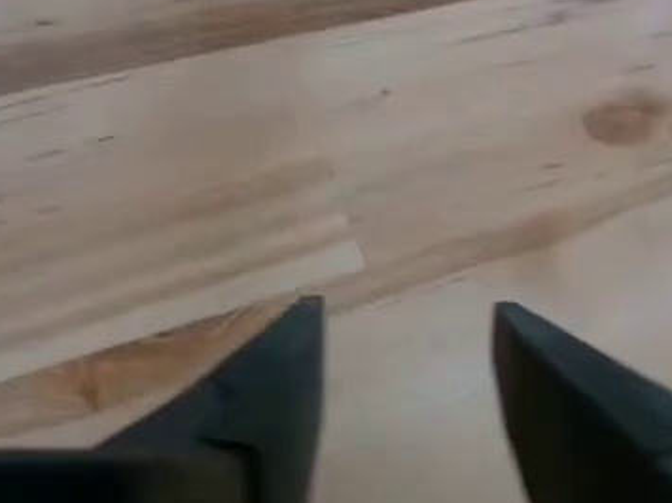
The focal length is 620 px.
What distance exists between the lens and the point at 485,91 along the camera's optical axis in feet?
0.695

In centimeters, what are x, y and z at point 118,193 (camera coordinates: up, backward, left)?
(1.7, -18.4, 6.4)

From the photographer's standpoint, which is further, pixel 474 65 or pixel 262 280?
pixel 474 65

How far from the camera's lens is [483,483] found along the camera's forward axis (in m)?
0.165

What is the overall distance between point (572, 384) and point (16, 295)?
0.150m

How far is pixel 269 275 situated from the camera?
180 millimetres

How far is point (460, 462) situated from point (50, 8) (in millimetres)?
193

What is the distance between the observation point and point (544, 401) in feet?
0.277

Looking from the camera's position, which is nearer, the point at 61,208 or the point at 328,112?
the point at 61,208

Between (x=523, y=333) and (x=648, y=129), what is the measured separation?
0.520ft

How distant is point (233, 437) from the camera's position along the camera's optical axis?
6.1cm

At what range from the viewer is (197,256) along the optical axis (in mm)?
180

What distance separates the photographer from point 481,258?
0.619 feet

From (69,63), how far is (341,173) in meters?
0.095

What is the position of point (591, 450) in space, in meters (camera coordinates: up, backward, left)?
(-0.024, -0.072, -0.030)

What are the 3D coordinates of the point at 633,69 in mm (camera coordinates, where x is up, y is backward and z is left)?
(69, -223, -112)

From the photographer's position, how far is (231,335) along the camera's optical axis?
0.172 m

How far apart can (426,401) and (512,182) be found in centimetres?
7.8

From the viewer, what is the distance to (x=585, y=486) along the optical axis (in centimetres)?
7.4

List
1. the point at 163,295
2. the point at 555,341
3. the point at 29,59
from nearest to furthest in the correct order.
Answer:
the point at 555,341, the point at 163,295, the point at 29,59

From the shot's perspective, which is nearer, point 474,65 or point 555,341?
point 555,341

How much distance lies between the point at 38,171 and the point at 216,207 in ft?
0.175

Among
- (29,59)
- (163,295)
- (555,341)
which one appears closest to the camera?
(555,341)
